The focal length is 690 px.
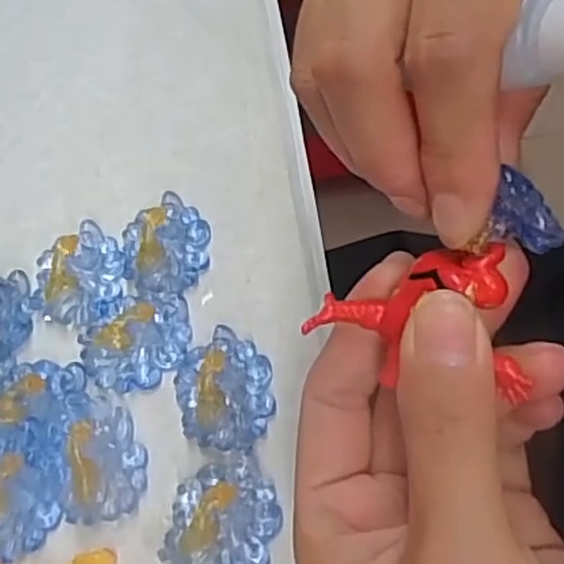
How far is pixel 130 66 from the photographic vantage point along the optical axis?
284 millimetres

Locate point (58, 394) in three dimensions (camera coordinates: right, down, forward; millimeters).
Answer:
(-71, 36, 219)

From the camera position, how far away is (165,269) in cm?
23.9

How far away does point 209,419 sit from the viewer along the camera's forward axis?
0.218m

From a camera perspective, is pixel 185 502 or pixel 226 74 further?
pixel 226 74

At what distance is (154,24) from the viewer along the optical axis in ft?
0.966

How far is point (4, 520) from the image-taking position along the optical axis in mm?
202

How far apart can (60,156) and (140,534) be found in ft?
0.466

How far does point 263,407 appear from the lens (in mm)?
225

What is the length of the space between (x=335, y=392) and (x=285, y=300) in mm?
69

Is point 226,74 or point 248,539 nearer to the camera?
point 248,539

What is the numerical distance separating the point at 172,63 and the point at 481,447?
0.685 ft

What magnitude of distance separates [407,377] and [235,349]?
9.0 cm

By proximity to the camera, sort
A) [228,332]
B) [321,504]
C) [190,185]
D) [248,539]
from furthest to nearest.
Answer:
[190,185], [228,332], [248,539], [321,504]

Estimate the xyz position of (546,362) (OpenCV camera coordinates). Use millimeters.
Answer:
(55, 16, 155)

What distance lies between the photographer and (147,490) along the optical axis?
0.214m

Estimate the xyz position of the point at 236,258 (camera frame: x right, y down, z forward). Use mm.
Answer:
(-17, -9, 247)

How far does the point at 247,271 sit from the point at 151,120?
0.256ft

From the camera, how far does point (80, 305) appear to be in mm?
232

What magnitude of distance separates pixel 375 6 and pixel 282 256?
0.122 metres

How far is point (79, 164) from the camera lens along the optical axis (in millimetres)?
262

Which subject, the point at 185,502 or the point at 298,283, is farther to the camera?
the point at 298,283

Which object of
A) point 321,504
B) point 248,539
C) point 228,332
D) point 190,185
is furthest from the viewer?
point 190,185
